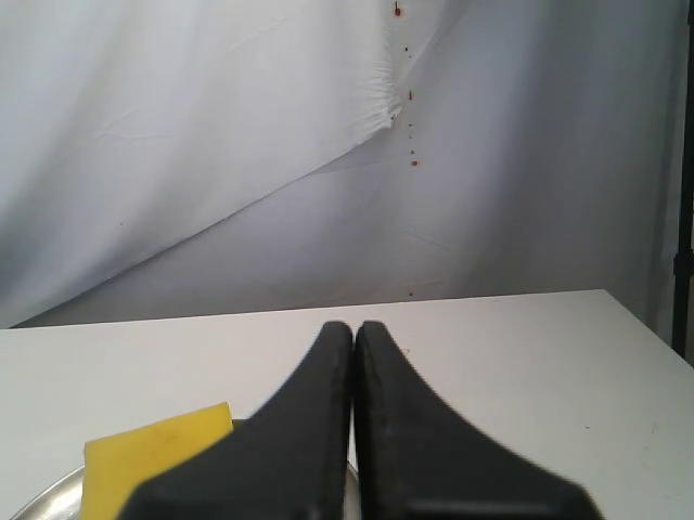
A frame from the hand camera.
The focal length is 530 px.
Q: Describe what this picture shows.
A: A dark gripper reaches over a white table with a yellow object on a round metallic dish, in front of a hanging white sheet.
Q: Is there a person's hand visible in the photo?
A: No, there isn't.
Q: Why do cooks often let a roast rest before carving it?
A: So it keeps more of its juices.
Q: At what distance from the camera does the point near (151, 462) appear in millimetres? Answer in JSON.
A: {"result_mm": 368}
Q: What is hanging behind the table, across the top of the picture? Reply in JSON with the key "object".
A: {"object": "white sheet"}
